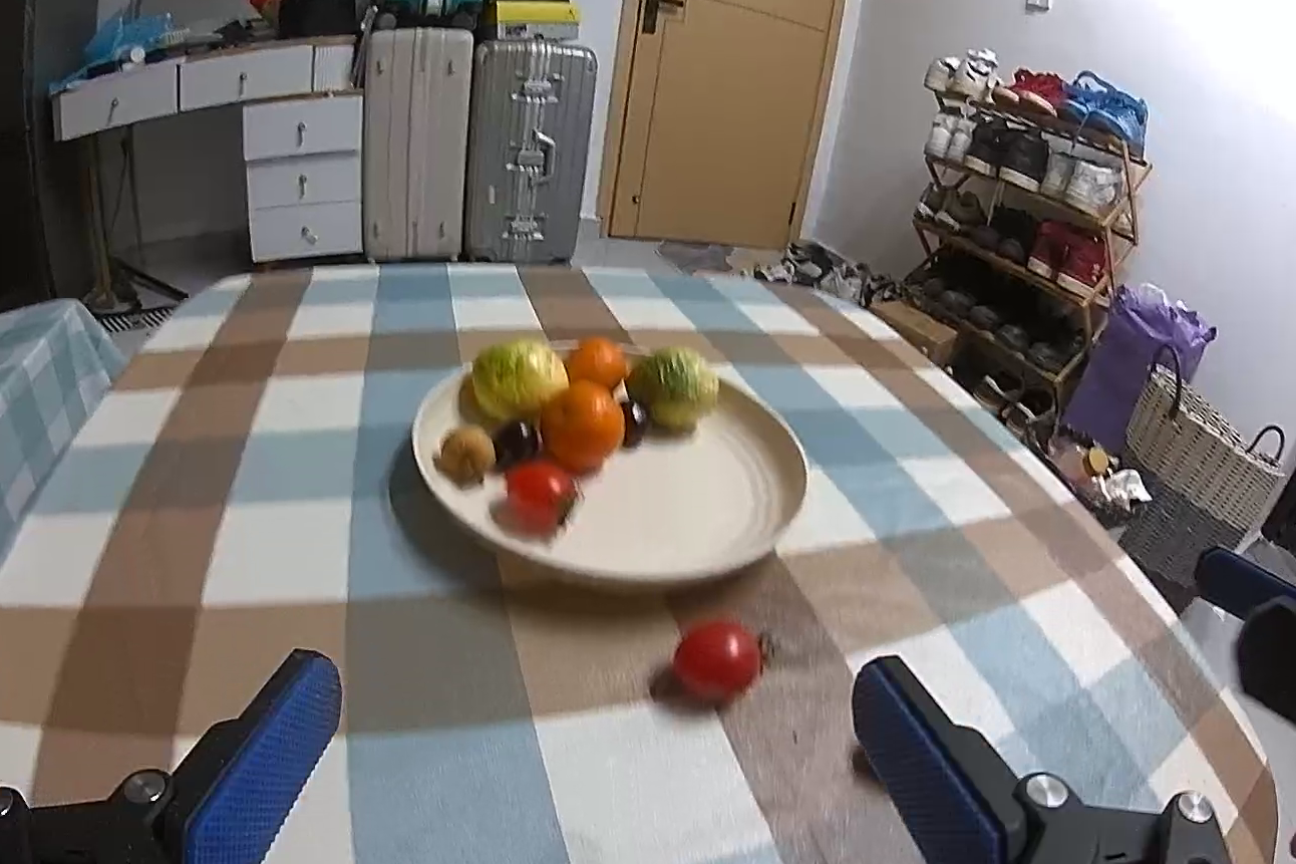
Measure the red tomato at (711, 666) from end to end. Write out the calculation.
True size ≈ 3.0 cm
Opposite edges: (691, 692), (744, 628)
Size in the image = √((744 - 691)² + (692 - 628)²) = 83 px
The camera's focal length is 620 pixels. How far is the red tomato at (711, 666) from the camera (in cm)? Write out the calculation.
Depth = focal length · true size / size in the image = 620 · 3.0 / 83 = 22.4 cm
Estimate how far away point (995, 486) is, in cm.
36.6
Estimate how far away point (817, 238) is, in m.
2.502
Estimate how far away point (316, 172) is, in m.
1.449
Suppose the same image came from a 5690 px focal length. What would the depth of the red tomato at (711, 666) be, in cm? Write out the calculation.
Depth = focal length · true size / size in the image = 5690 · 3.0 / 83 = 205.7 cm
